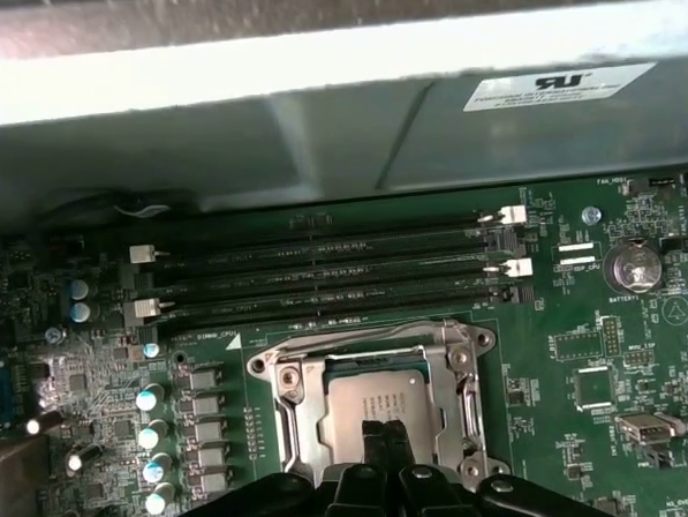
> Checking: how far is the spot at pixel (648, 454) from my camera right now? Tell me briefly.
About 18.6 cm from the camera.
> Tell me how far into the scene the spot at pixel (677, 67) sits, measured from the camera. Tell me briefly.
About 7.8 cm from the camera.
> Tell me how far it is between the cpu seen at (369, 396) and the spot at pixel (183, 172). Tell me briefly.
Close to 10.9 cm.
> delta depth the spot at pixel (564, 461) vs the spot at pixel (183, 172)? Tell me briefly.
The spot at pixel (564, 461) sits 5.4 cm further back.
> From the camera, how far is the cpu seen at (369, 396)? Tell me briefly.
It's roughly 18.1 cm from the lens.
